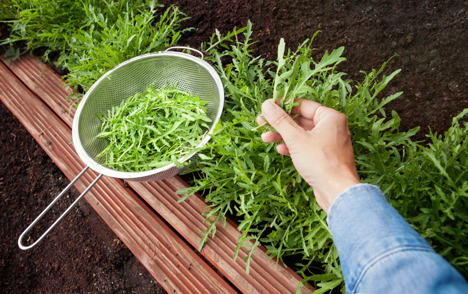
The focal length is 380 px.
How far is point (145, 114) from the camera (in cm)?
54.7
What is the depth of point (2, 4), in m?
0.772
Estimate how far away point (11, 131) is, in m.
0.805
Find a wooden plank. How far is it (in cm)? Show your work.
Pixel: (181, 211)
Opposite edges: (11, 63), (308, 292)
Size in the image = sqrt((308 - 11)^2 + (292 - 63)^2) = 375 px
True size: about 51.8 cm
Distance = focal length * true size / size in the image = 380 * 51.8 / 375 = 52.5 cm
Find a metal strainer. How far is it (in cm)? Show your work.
Pixel: (120, 91)
Opposite edges: (18, 239), (201, 53)
Size in the image = sqrt((201 - 18)^2 + (239 - 53)^2) = 261 px
True size: about 40.3 cm
Distance = focal length * true size / size in the image = 380 * 40.3 / 261 = 58.7 cm
